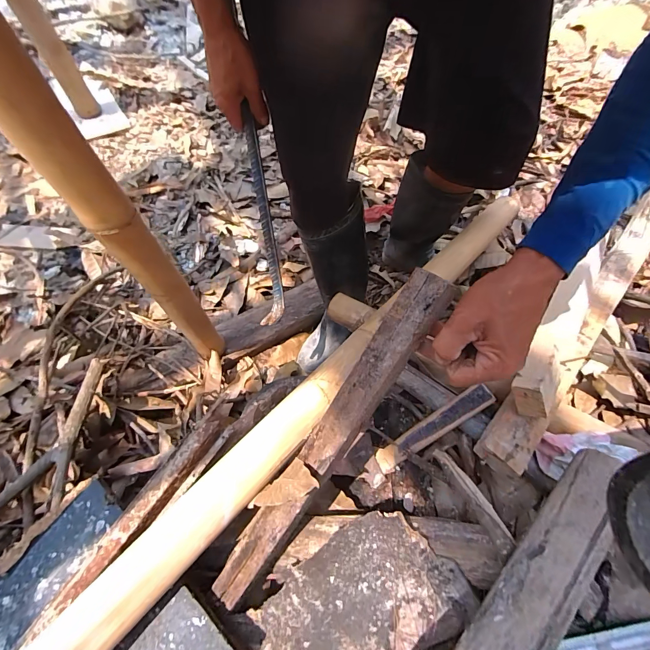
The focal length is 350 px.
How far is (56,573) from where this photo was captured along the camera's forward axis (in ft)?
1.403

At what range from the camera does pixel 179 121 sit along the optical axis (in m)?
1.320

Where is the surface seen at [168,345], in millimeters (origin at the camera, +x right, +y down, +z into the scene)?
(-391, 52, 870)

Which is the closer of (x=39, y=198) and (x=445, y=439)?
(x=445, y=439)

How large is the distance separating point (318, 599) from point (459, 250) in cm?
62.4

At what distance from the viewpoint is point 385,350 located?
339mm

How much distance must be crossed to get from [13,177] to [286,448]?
1.334 metres

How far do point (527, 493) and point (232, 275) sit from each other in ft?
2.640

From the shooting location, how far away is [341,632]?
0.421 meters

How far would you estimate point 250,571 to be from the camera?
1.349 feet

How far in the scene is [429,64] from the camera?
602 millimetres

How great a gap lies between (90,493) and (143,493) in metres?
0.091

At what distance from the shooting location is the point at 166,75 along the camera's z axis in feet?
5.144

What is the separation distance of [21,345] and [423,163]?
98.5 cm

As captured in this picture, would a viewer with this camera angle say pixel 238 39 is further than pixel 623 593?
No

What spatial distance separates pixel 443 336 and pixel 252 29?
1.473ft

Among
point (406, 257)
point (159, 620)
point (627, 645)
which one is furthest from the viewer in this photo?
point (406, 257)

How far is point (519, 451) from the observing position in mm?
482

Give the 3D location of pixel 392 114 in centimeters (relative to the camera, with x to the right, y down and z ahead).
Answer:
(26.3, -81.9, 135.3)

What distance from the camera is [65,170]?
35.0 centimetres

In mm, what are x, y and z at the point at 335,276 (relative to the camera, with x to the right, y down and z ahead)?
(23, -102, 735)

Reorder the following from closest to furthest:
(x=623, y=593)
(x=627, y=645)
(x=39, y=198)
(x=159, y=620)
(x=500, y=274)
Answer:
(x=500, y=274) → (x=159, y=620) → (x=627, y=645) → (x=623, y=593) → (x=39, y=198)

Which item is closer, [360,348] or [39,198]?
[360,348]
